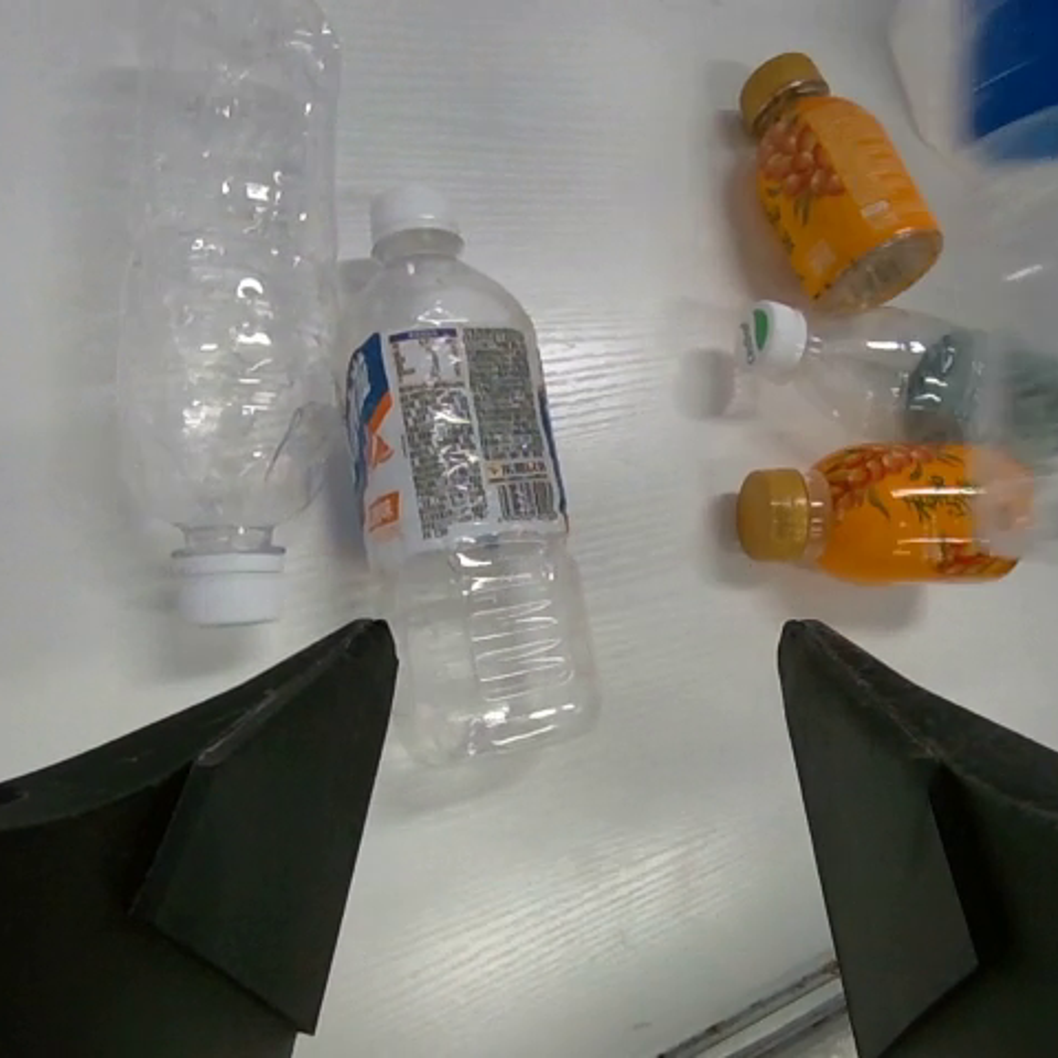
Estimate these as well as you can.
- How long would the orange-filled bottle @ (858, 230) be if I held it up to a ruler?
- That's around 12.2 centimeters.
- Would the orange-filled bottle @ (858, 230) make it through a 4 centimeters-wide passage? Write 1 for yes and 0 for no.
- 0
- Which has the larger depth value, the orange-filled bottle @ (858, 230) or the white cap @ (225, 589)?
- That would be the orange-filled bottle.
